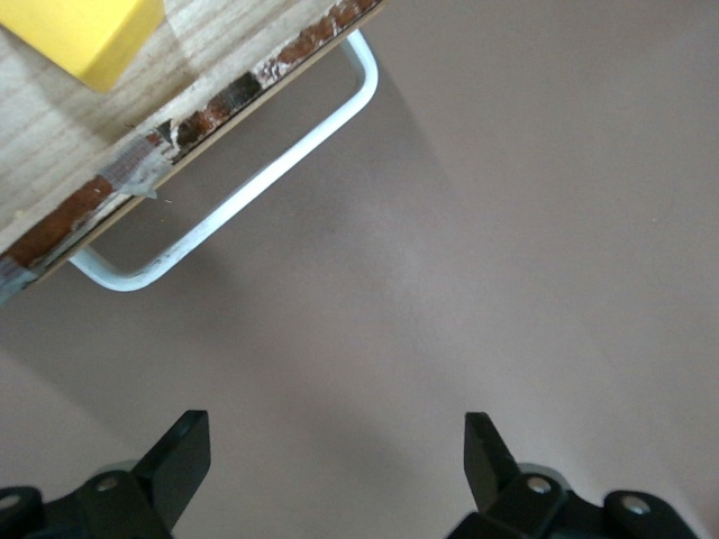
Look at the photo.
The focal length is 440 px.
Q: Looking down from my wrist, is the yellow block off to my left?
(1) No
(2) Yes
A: (2) Yes
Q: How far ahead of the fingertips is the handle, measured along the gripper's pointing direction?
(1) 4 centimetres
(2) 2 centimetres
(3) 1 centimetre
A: (1) 4 centimetres
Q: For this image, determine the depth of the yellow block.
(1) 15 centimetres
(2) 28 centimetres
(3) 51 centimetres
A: (1) 15 centimetres
